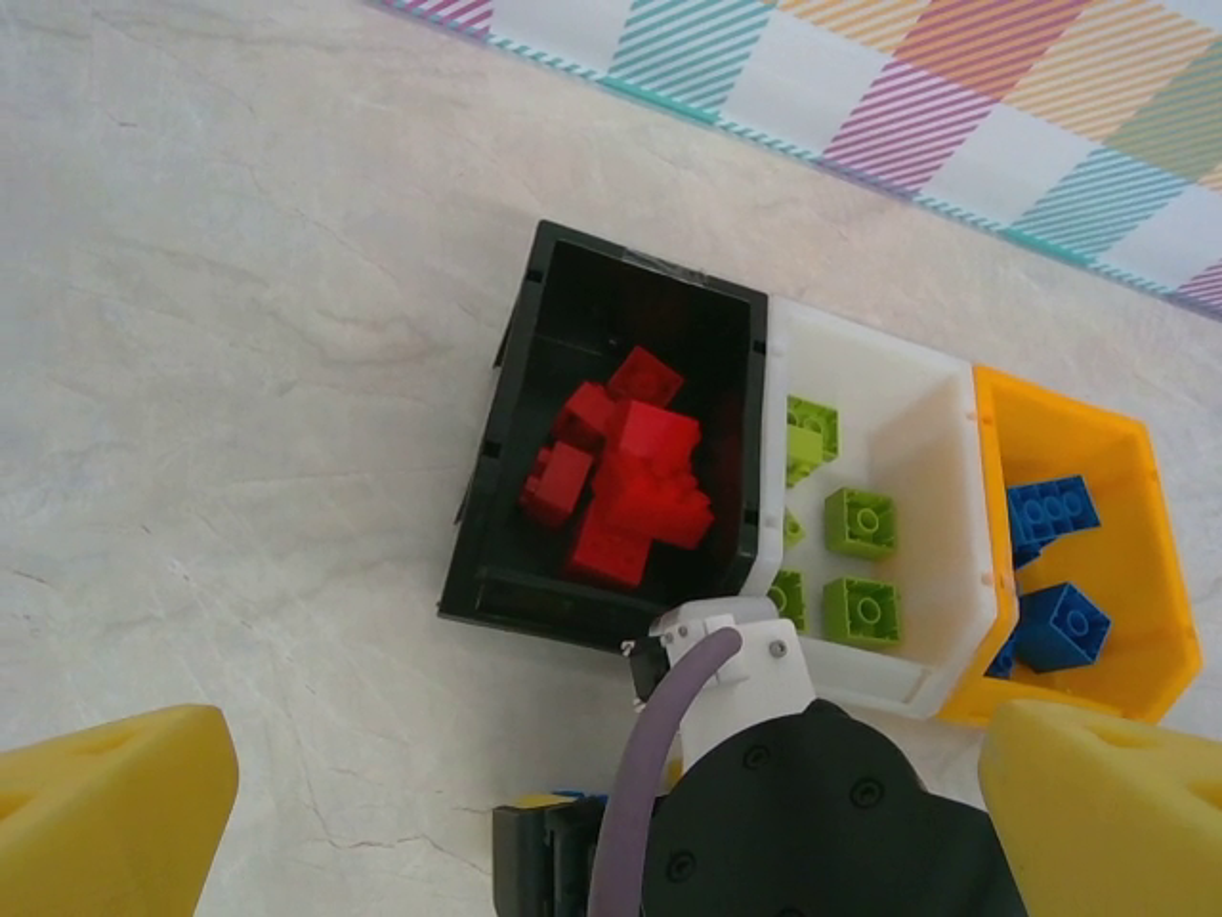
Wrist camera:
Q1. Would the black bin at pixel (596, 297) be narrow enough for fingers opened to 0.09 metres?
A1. No

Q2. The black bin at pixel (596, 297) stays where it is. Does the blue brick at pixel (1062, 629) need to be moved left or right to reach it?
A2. Left

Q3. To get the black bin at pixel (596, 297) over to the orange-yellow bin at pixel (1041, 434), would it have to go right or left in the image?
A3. Right

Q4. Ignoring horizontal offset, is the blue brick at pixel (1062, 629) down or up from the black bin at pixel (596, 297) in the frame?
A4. Down

